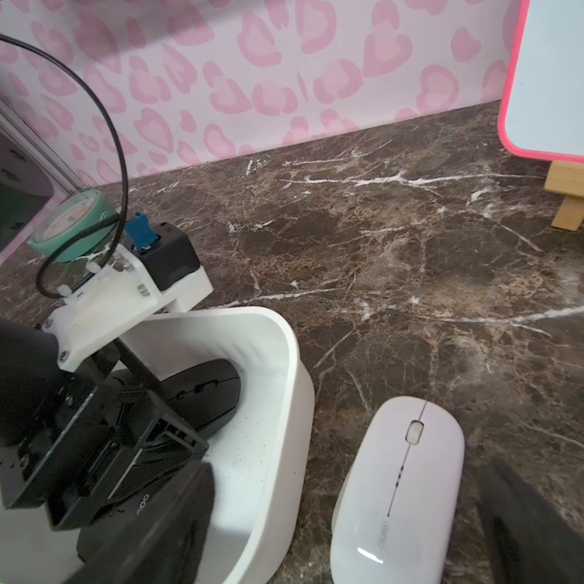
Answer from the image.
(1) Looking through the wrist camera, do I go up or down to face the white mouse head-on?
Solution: down
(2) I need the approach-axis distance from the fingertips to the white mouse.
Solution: 4.6 cm
